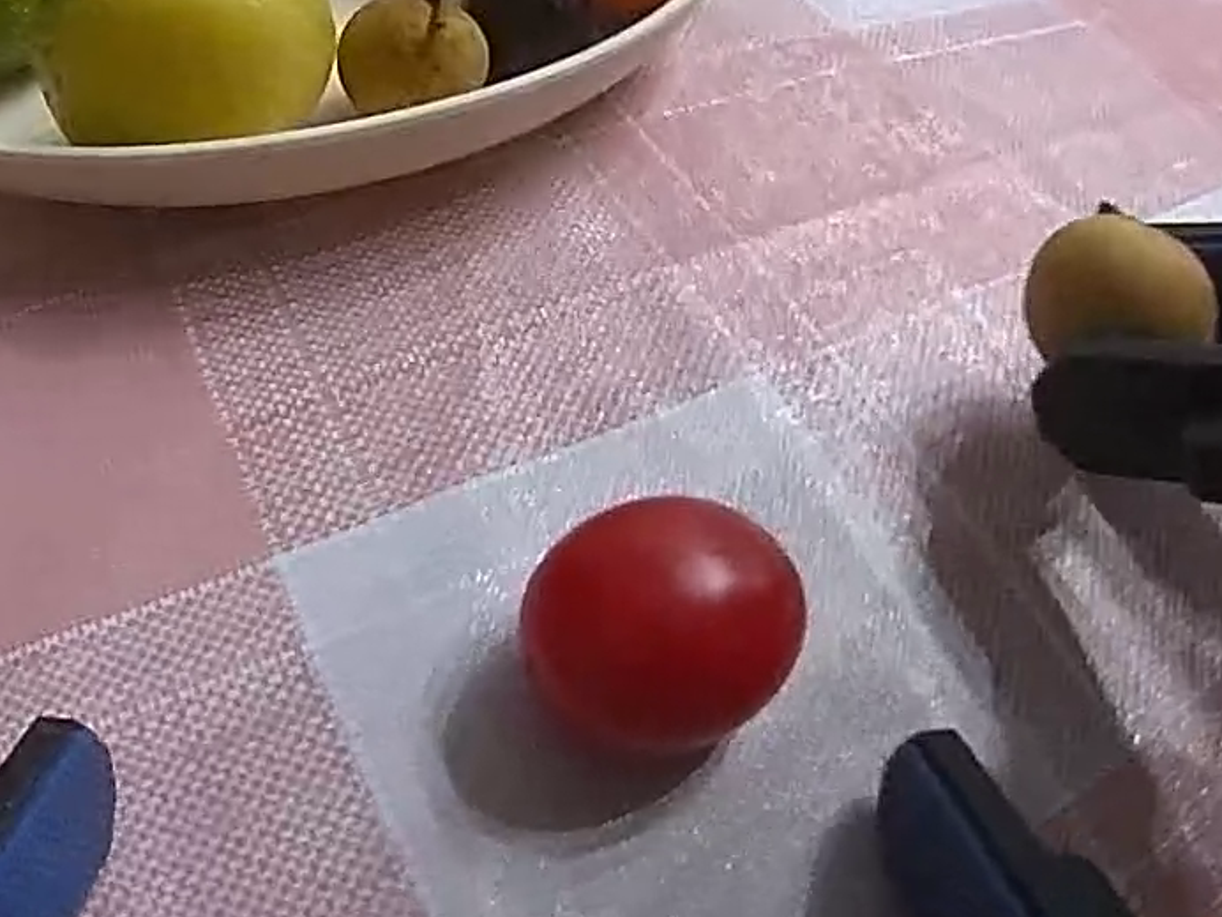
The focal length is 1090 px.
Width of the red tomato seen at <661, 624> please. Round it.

3 centimetres

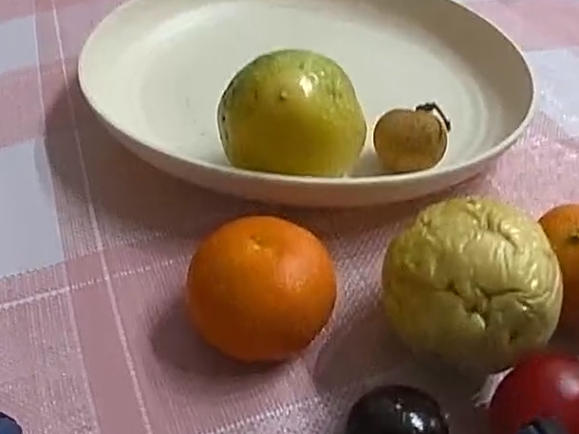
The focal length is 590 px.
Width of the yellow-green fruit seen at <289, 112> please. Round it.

5 centimetres

